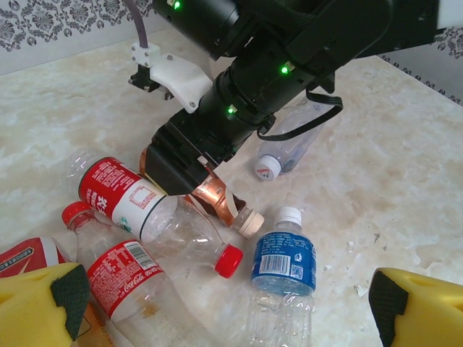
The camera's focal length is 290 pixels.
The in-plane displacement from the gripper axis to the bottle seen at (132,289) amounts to 0.08 meters to the left and 0.13 meters down.
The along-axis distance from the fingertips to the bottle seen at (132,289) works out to 0.11 meters.
